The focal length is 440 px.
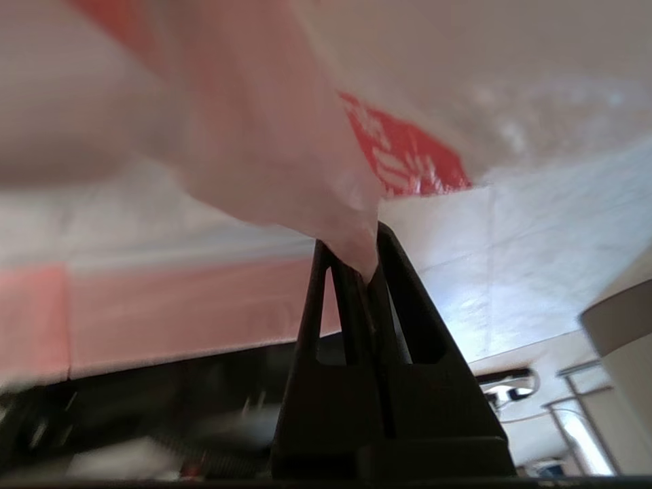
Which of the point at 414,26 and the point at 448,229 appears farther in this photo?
the point at 448,229

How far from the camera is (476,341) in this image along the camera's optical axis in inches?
38.20

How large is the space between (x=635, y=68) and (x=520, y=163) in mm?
146

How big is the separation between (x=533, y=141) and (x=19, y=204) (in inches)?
20.90

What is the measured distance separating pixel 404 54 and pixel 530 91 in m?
0.154

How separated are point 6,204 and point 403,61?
0.361 m

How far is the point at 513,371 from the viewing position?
3.757 feet

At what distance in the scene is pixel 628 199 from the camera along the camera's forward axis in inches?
25.94

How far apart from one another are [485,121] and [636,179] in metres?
0.301

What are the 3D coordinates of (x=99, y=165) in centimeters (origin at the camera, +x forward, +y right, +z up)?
(33.2, -17.3, 6.0)

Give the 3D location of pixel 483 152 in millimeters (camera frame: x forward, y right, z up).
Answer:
(519, 184, 109)

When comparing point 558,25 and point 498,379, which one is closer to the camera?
point 558,25

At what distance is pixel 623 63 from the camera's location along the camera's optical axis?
45.7 cm

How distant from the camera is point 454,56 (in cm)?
41.2

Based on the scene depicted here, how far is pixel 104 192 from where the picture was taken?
1.181 ft

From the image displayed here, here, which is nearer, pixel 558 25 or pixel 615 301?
pixel 558 25

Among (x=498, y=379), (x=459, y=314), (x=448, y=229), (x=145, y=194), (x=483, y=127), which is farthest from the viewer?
(x=498, y=379)

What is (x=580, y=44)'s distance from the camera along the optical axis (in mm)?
427

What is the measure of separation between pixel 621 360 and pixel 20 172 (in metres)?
1.007

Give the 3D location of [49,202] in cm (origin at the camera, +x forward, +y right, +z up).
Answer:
(35.8, -22.9, 3.5)

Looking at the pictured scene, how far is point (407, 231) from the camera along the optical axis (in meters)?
0.611

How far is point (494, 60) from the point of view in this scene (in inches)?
16.64

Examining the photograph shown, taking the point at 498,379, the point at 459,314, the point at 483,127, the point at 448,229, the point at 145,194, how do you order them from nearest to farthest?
the point at 145,194
the point at 483,127
the point at 448,229
the point at 459,314
the point at 498,379
